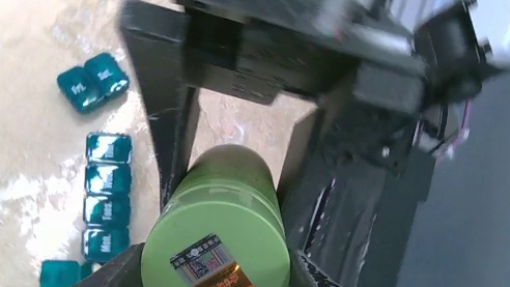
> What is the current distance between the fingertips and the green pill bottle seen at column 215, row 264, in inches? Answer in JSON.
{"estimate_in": 0.7}
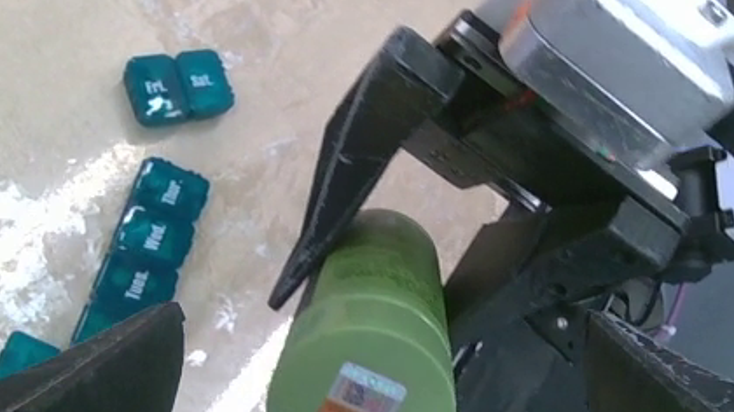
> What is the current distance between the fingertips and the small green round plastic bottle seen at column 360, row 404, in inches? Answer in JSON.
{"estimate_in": 1.5}
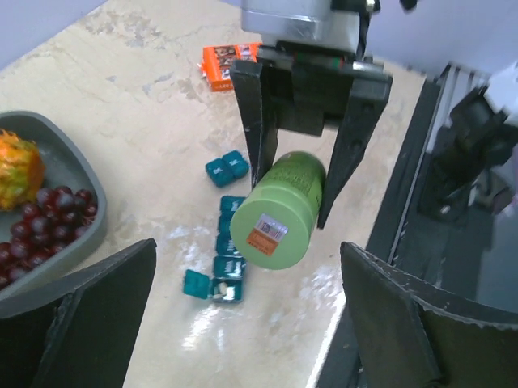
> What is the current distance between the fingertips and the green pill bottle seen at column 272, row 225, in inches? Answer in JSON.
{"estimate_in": 1.6}
